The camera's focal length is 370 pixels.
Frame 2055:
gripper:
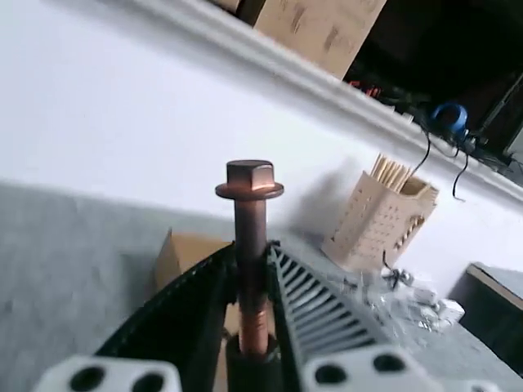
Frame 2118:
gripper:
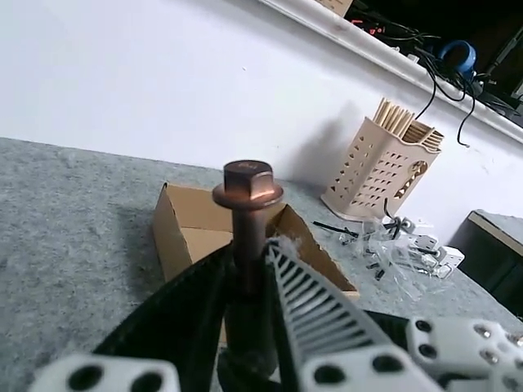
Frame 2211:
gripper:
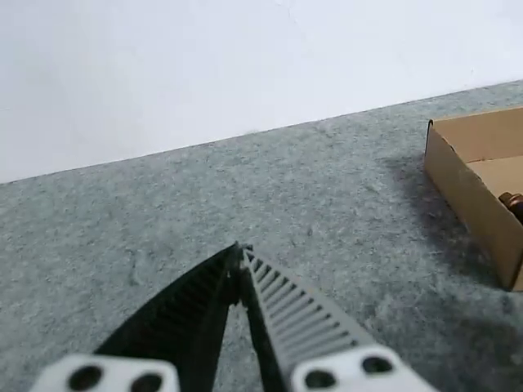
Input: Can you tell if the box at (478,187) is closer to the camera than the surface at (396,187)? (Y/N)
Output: Y
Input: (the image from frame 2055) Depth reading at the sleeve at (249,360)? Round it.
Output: Roughly 5 inches.
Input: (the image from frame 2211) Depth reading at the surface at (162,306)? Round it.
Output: The camera is 4 inches from the surface at (162,306).
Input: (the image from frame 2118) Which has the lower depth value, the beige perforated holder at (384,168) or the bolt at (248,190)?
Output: The bolt is closer.
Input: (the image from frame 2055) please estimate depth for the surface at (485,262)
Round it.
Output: Roughly 46 inches.
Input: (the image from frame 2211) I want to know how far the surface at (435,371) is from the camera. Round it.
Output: Estimated at 8 inches.
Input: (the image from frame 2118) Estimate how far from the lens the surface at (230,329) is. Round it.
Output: Roughly 5 inches from the viewpoint.
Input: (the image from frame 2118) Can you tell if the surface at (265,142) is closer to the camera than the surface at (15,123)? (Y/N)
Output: N
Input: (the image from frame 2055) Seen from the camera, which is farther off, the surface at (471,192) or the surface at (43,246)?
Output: The surface at (471,192) sits farther back.
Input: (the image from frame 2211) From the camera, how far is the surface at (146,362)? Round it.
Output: 3 inches or so.
